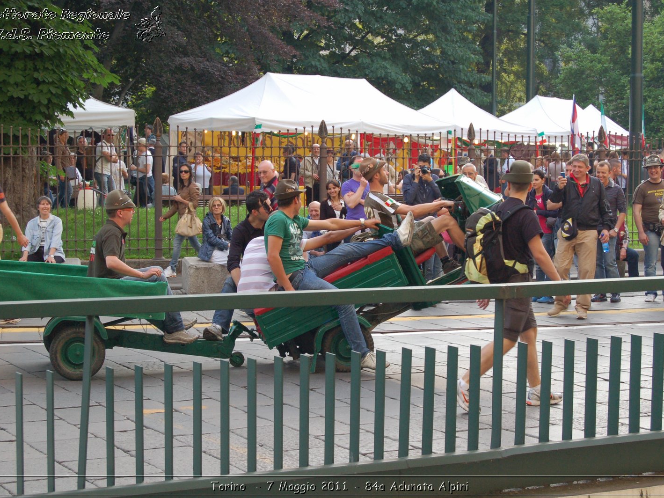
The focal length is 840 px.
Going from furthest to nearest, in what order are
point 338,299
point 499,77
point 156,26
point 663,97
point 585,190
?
point 499,77
point 663,97
point 156,26
point 585,190
point 338,299

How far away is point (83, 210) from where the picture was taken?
13.5 m

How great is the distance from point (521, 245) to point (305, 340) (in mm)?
1717

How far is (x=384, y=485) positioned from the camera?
380cm

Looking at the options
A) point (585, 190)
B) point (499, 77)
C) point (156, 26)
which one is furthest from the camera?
point (499, 77)

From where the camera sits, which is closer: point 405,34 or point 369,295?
point 369,295

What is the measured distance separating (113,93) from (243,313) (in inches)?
1043

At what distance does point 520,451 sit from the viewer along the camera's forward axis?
4058 mm

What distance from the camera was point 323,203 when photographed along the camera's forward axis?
11.6 m

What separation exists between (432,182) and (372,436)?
31.5 feet

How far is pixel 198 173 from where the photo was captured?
15.2 metres

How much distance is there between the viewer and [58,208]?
13.3m

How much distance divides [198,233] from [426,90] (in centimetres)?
3256

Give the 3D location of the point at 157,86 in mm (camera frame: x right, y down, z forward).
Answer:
(-6192, -5768, 29937)

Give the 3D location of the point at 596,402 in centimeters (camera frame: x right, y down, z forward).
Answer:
(133, 77, 419)

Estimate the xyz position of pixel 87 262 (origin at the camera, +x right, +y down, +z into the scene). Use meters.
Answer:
(-3.76, 0.20, 12.94)

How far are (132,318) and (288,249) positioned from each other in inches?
124

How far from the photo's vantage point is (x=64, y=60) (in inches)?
622

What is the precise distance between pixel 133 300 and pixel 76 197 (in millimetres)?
10177

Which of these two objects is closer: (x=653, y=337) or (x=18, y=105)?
(x=653, y=337)

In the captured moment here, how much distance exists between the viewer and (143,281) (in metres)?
6.87

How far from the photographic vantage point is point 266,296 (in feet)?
11.6

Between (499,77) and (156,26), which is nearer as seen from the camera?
(156,26)
